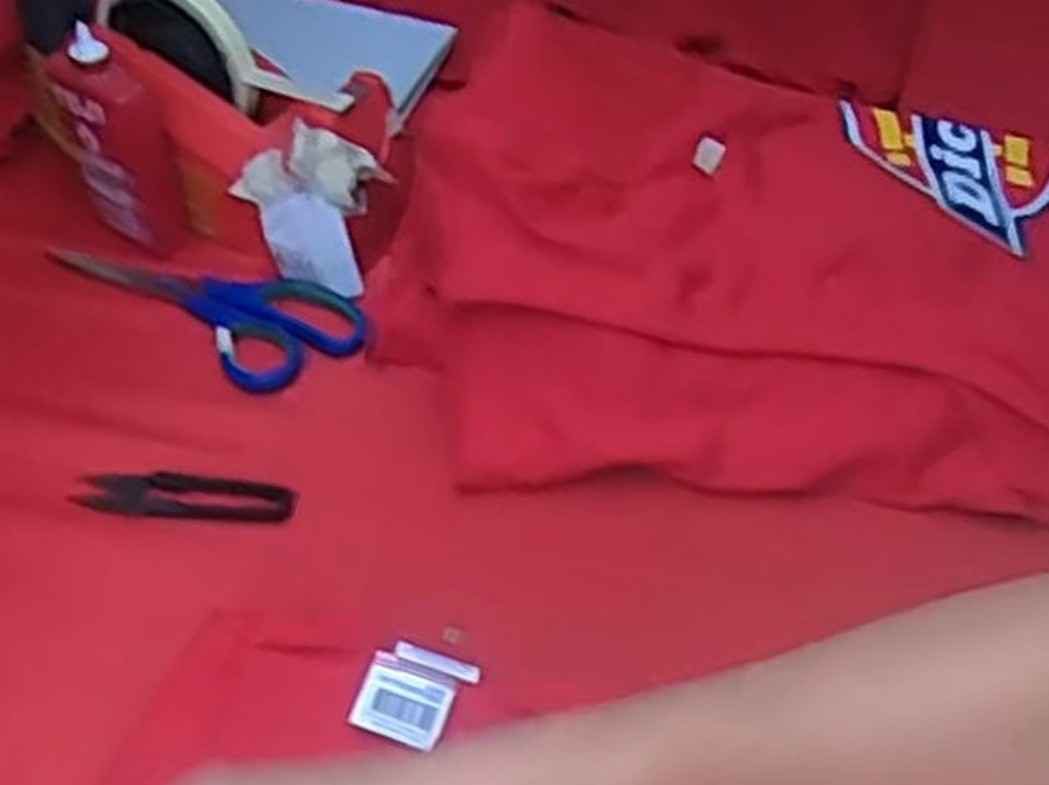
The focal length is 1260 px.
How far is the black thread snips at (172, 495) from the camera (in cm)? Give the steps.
Edge pixels: (77, 492), (296, 502)
True size ≈ 9.7 cm
Apparent size = √((296 − 77)² + (502 − 492)²) = 219 px
Depth = focal length × true size / apparent size = 1260 × 9.7 / 219 = 55.8 cm
